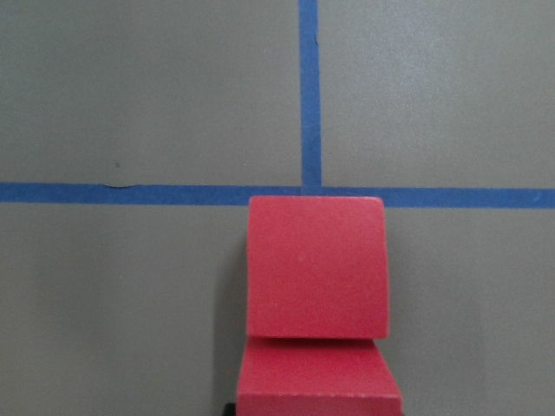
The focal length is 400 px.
- estimated width of the red block seen at (318,256): 5.0 cm
- the red block seen at (318,256) z distance from camera: 14.5 cm
